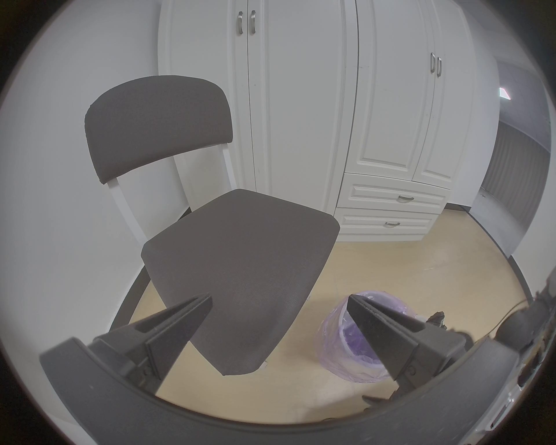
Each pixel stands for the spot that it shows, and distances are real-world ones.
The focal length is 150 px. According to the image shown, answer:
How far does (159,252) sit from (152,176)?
694 mm

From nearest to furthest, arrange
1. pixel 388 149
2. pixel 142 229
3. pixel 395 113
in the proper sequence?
pixel 395 113
pixel 388 149
pixel 142 229

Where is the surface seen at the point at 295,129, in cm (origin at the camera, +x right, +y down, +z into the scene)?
(7.1, -36.3, 52.5)

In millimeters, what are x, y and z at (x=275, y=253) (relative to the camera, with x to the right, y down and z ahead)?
(-3, 57, 274)

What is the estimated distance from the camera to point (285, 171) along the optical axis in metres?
0.636

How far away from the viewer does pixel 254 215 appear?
0.372 metres

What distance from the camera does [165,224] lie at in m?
0.812

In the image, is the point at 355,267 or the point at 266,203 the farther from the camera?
the point at 355,267

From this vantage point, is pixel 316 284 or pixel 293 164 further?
pixel 316 284

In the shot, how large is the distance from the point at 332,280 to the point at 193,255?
0.651 meters

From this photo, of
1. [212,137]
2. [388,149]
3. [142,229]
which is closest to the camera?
[212,137]

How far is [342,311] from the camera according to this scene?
360 mm

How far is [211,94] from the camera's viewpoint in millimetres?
317

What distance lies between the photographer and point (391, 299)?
1.199ft

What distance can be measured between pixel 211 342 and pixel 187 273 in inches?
5.08

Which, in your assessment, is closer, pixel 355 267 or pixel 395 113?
pixel 395 113

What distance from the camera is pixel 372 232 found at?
829 millimetres

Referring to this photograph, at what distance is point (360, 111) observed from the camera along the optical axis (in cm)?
45.3

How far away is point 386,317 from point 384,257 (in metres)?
0.962

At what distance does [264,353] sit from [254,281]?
107 mm

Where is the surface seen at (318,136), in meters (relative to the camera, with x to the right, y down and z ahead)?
(0.164, -0.343, 0.535)

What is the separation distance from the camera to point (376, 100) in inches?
16.27

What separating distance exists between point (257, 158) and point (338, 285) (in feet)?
2.287
